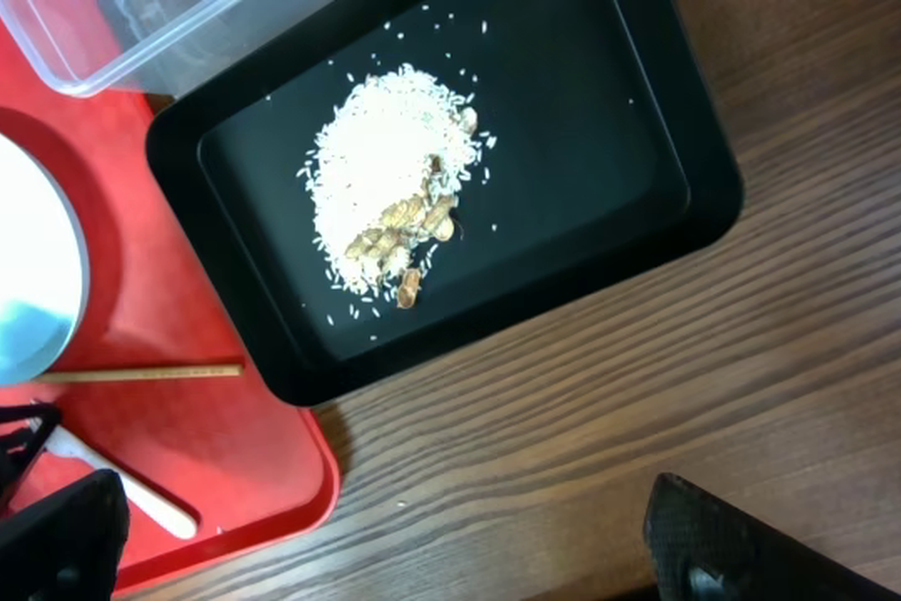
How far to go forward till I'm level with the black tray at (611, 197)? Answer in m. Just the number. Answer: 0.221
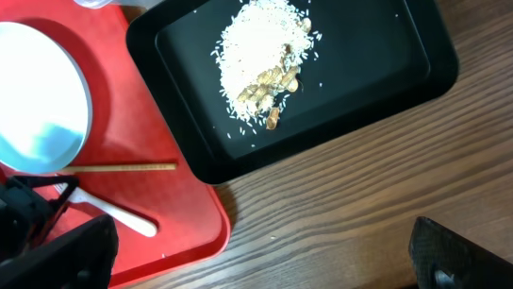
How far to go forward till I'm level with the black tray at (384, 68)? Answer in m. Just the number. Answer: 0.221
